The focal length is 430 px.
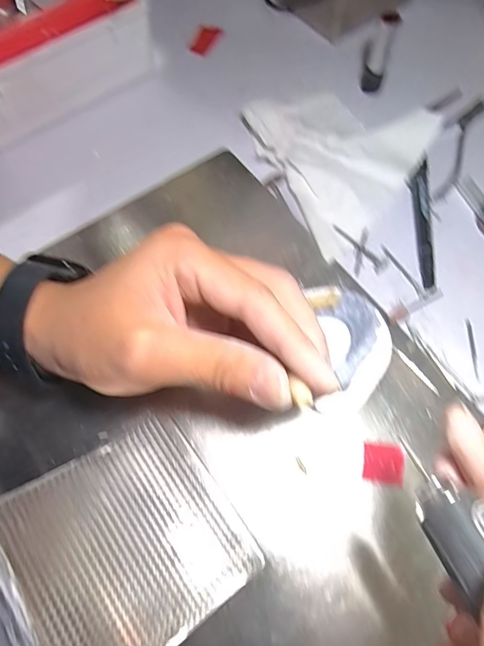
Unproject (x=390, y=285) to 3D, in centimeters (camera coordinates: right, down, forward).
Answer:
(10.1, -2.6, 28.9)

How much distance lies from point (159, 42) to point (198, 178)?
16.6cm

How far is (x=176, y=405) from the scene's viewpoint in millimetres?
260

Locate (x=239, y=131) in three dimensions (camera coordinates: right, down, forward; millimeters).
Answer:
(-1, -160, 351)

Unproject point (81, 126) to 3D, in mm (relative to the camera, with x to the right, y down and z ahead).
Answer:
(-135, -167, 356)

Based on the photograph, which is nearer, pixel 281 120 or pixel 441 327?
pixel 441 327

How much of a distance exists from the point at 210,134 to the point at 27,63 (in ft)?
0.453

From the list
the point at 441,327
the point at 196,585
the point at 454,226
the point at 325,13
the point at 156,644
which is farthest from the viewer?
the point at 325,13

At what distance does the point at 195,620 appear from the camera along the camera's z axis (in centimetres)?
20.7

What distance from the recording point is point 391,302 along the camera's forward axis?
28.3 cm

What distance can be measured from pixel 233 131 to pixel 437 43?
0.809 ft

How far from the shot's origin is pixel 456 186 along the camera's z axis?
320mm

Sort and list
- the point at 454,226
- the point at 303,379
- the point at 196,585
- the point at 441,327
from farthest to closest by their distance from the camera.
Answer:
the point at 454,226
the point at 441,327
the point at 196,585
the point at 303,379

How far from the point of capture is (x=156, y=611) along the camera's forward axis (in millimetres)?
202

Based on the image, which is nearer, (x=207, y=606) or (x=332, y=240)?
(x=207, y=606)

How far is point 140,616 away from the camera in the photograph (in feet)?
0.650

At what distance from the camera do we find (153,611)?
7.92 inches

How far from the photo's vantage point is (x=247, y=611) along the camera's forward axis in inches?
8.63

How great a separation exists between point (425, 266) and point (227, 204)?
15.0 centimetres

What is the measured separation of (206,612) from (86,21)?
1.231 feet

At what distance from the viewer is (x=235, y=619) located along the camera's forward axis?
8.57 inches

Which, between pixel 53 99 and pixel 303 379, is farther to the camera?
pixel 53 99

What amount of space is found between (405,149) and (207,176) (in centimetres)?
14.8
